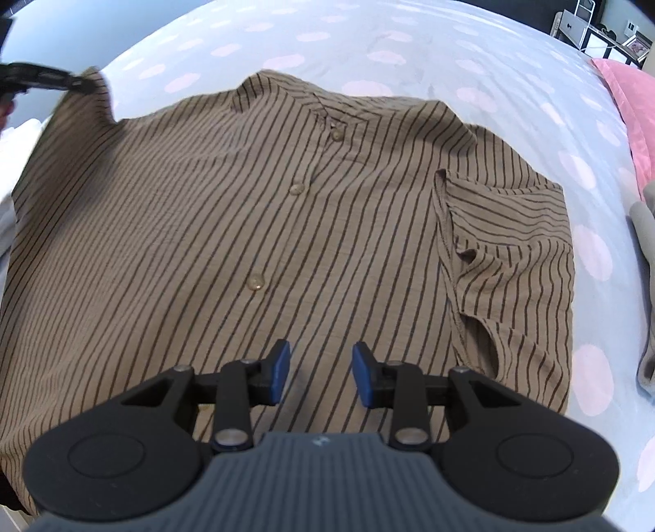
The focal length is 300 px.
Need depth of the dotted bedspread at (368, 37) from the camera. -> 47.1 centimetres
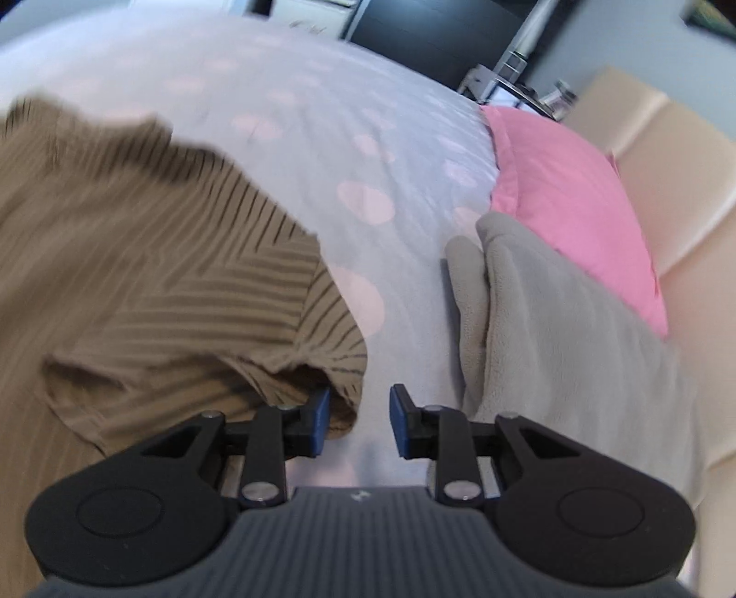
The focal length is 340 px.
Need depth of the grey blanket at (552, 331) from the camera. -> 25.2 centimetres
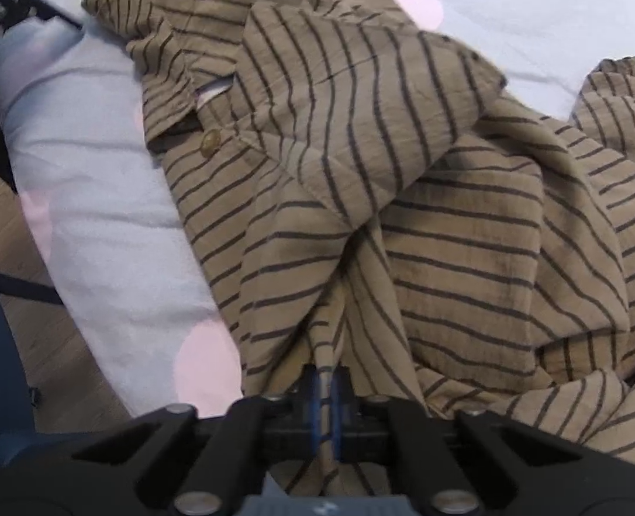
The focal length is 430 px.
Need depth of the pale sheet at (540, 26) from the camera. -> 24.0 centimetres
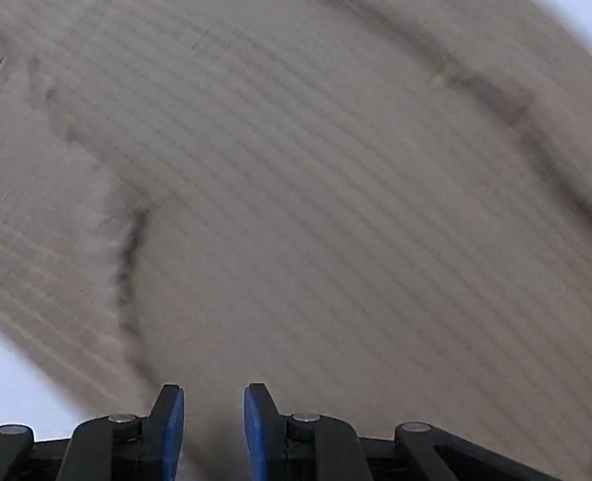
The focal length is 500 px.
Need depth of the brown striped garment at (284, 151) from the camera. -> 26.2 centimetres
